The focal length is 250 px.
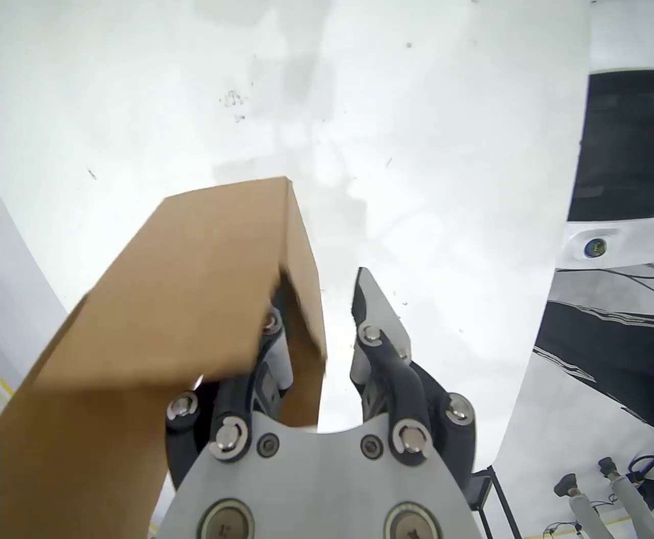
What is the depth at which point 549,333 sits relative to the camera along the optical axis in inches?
28.23

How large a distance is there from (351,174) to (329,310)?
14.4 centimetres

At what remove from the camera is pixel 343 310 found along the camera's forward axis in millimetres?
276

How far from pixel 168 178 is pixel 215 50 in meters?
0.12

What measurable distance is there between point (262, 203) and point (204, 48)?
168 millimetres

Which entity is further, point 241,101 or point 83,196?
point 83,196

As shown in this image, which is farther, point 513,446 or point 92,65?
point 513,446

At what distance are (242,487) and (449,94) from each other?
0.26 meters

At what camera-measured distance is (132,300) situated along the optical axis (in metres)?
0.08

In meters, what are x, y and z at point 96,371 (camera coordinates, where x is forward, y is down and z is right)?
(0.065, 0.027, -0.062)

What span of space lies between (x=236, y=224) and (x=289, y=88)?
15.0 centimetres

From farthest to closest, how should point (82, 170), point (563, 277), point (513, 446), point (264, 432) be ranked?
point (513, 446) → point (563, 277) → point (82, 170) → point (264, 432)

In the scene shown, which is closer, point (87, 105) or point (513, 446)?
point (87, 105)

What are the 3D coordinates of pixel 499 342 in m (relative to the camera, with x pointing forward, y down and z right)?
(0.283, 0.080, 0.216)

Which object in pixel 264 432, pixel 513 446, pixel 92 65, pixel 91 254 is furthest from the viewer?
pixel 513 446

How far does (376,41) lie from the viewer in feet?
0.56

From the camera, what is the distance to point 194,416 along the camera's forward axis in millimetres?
67

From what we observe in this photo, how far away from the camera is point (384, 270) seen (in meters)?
0.25

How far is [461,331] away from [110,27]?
17.44 inches

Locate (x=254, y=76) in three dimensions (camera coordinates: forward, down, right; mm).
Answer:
(187, -159, -50)

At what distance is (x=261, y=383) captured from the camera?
0.257ft

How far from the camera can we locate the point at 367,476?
5.3cm

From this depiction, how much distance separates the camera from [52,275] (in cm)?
28.5
